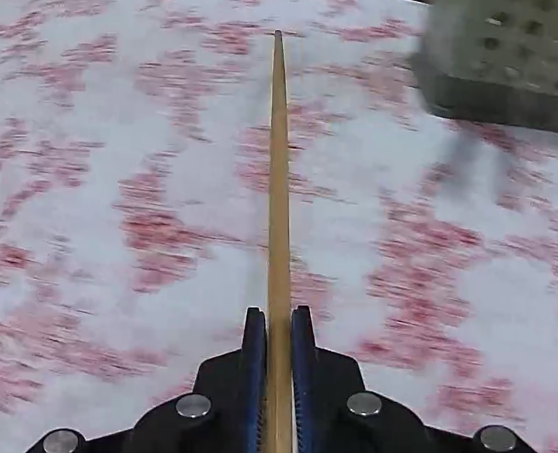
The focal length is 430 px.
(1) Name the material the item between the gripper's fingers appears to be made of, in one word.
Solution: Wood
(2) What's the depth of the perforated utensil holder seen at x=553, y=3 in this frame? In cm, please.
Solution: Close to 14.9 cm.
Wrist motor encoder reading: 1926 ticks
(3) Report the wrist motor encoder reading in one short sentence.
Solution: The wrist motor encoder reads 1926 ticks.
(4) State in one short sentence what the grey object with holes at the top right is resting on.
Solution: The grey object with holes is resting on a white surface with a pinkish-red pattern.
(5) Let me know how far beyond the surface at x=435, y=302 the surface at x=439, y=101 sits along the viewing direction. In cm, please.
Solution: 6.1 cm farther.
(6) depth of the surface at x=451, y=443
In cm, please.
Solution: 7.1 cm or so.
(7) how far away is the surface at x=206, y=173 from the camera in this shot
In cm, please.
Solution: Somewhere near 17.1 cm.
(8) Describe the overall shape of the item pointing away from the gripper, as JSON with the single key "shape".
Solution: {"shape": "long, thin and tapered"}
